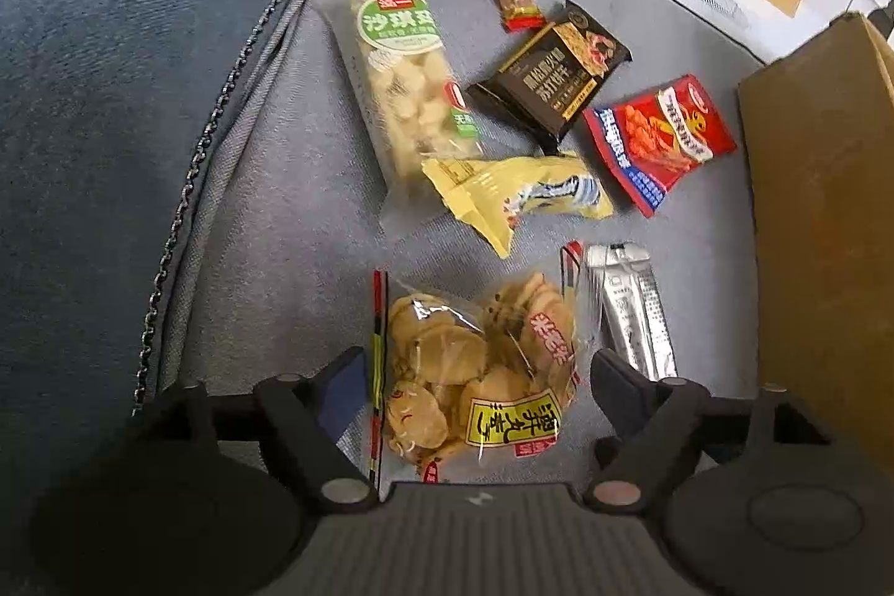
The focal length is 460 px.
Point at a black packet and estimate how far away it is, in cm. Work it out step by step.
Location: (552, 71)
Opposite edges: (520, 46), (590, 102)
Size in pixels = √((590 − 520)² + (102 − 46)²) = 90 px
Real size ≈ 4.7 cm
Distance from the camera = focal length × real size / size in pixels = 460 × 4.7 / 90 = 24.0 cm
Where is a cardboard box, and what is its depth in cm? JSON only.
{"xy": [832, 216], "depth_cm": 22.2}
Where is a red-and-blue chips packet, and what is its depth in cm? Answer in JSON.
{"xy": [661, 138], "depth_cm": 26.1}
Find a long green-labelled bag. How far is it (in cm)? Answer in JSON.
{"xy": [410, 91], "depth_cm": 18.4}
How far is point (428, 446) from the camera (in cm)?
13.6
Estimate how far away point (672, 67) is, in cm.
29.6
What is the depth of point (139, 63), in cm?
7.7
